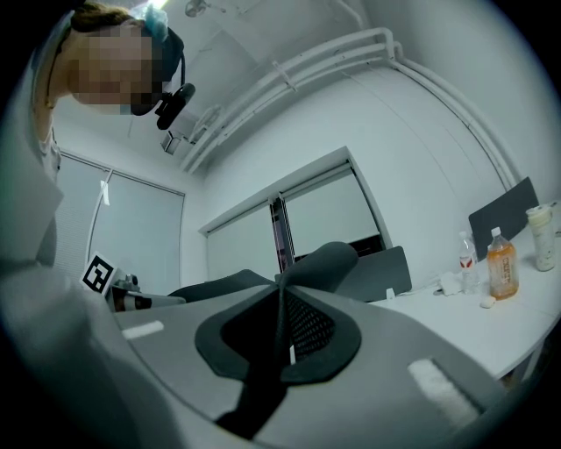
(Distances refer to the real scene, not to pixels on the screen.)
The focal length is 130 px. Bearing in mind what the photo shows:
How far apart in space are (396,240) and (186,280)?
7.144ft

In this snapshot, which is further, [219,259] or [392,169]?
[219,259]

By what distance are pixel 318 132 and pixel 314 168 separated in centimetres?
34.2

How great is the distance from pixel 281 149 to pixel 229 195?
0.81 m

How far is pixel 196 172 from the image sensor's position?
2.10m

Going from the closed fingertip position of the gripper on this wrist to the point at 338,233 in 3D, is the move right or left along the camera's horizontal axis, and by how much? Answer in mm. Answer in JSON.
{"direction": "right", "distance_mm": 433}

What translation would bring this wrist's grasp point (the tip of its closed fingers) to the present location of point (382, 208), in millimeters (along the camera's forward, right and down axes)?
(551, 588, -133)

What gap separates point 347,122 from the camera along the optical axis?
0.88 metres

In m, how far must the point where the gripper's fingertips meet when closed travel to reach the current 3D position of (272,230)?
1.14

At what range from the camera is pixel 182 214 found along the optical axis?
5.585ft

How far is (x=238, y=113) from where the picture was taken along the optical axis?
1.39m

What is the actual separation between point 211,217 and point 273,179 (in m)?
1.05

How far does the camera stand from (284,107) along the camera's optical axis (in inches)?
54.13

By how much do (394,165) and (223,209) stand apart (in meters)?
1.68

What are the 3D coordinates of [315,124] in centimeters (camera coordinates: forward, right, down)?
(104.8, 30.4, -90.2)

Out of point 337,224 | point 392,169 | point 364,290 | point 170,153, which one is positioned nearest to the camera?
point 364,290

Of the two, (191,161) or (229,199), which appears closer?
(229,199)

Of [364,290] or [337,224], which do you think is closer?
[364,290]

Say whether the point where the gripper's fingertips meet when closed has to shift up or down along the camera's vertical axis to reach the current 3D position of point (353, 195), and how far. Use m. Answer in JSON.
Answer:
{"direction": "up", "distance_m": 0.263}

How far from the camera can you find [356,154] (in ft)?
2.62

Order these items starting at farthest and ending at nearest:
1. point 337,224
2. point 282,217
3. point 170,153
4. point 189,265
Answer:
point 170,153, point 189,265, point 282,217, point 337,224

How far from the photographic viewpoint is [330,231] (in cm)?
99.1

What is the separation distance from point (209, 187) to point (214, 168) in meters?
0.35

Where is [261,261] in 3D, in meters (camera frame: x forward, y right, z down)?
(1.236, -0.199, 0.382)

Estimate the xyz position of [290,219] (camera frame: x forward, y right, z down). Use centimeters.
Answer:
(120.7, 7.6, -2.2)

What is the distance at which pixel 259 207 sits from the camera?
139.5 centimetres

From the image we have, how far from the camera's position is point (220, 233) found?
1.71 meters
